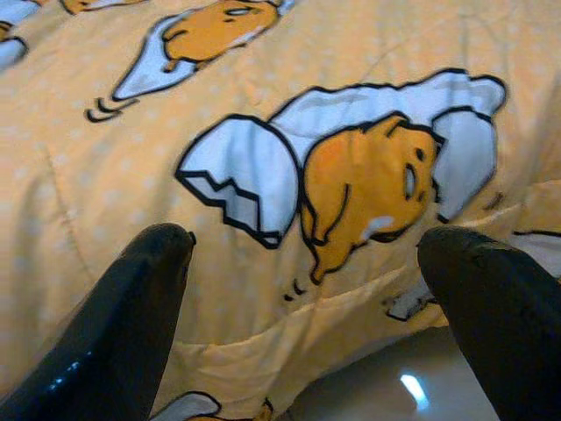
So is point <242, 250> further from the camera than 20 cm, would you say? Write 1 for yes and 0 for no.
1

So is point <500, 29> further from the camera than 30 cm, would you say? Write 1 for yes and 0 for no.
1

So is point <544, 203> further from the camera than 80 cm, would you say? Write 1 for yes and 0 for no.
0

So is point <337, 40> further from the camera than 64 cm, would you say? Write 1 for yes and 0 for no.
0

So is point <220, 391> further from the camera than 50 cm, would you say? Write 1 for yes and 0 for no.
0

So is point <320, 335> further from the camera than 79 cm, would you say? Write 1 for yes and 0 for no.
0

